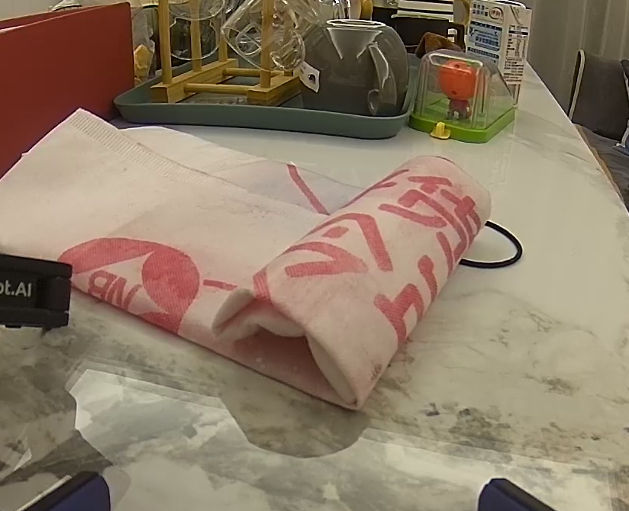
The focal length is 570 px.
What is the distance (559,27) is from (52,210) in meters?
2.83

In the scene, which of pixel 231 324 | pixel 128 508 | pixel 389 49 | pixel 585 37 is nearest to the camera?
pixel 128 508

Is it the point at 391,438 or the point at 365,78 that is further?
the point at 365,78

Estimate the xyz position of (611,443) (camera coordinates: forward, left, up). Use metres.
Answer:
(0.163, -0.100, -0.058)

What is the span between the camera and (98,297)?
22.0 cm

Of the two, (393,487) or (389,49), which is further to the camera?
(389,49)

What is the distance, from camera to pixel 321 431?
0.542 ft

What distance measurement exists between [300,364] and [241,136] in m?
0.26

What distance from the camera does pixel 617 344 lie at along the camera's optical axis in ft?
0.69

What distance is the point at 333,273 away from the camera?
0.17m

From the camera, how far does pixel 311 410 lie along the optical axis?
173 millimetres

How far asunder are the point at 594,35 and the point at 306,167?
2.65 m

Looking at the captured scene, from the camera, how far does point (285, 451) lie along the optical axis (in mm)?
158

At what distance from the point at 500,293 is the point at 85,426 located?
0.17 meters

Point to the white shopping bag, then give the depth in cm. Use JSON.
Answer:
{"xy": [214, 236], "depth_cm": 25.2}

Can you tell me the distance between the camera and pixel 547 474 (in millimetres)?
151

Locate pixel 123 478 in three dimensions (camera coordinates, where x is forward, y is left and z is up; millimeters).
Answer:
(145, 55, -62)

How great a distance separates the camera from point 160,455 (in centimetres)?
15.3
